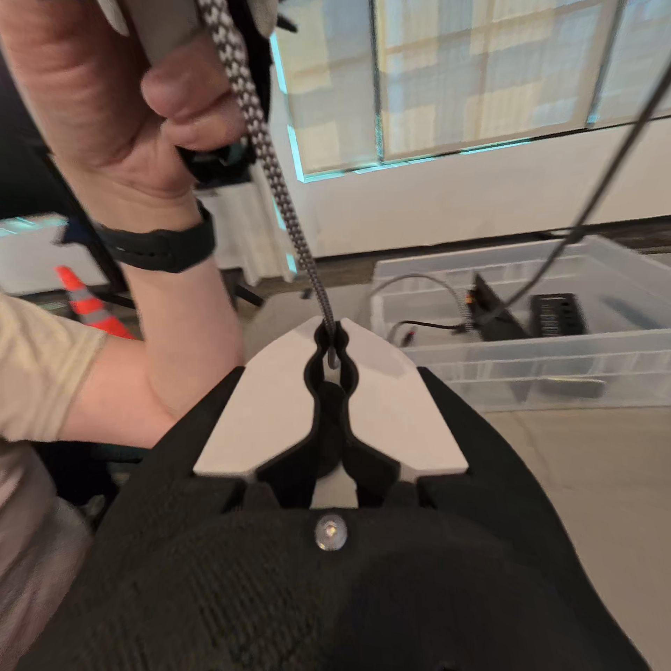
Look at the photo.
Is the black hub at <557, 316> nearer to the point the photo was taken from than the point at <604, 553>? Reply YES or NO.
NO

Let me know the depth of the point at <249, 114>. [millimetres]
I'd estimate 71 mm.

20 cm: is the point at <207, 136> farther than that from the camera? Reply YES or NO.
NO

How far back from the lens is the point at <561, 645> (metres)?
About 0.038 m.

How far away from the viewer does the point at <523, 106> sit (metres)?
2.104 m, roughly.

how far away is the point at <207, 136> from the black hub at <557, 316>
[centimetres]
That's roughly 41.2 cm.

